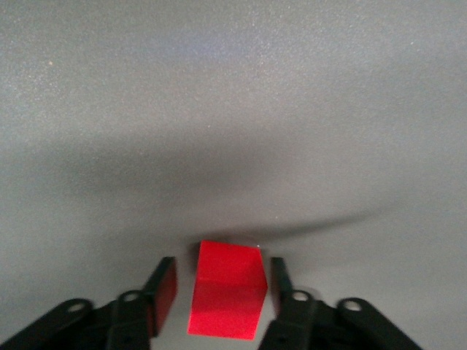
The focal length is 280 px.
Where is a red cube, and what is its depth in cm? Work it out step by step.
Pixel: (228, 291)
Edge pixels: (194, 286), (265, 297)
Size in the image = √((265 − 194)² + (297 − 286)²) = 72 px
Physical size ≈ 3.4 cm
Distance from the camera = focal length × physical size ÷ size in the image = 280 × 3.4 ÷ 72 = 13.2 cm
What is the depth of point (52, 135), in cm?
13.7
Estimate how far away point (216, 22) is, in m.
0.128
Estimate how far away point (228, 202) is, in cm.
15.1
